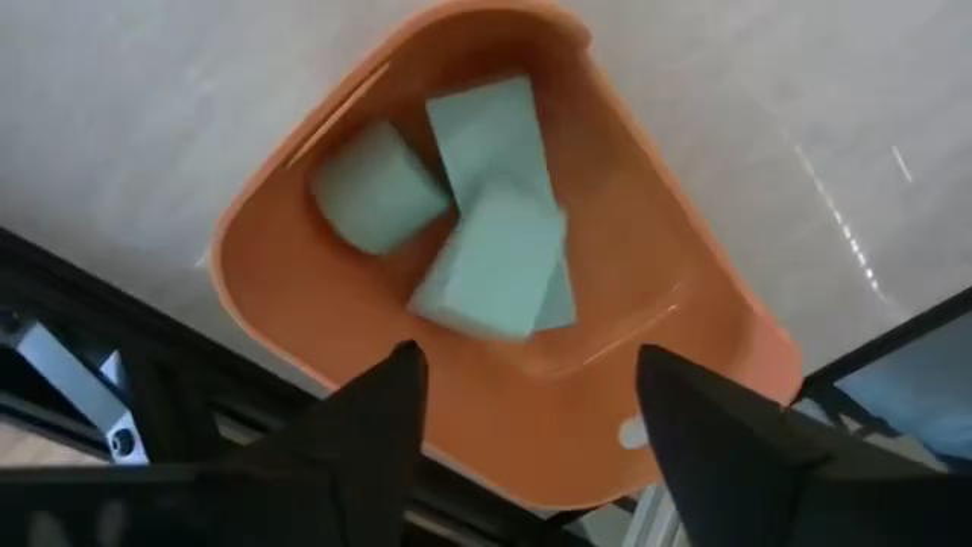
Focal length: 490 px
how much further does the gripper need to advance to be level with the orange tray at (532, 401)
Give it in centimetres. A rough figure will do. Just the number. 8
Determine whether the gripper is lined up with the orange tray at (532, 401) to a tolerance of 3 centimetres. No
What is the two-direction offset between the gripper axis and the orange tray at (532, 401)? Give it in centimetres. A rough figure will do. 1 right / 6 down
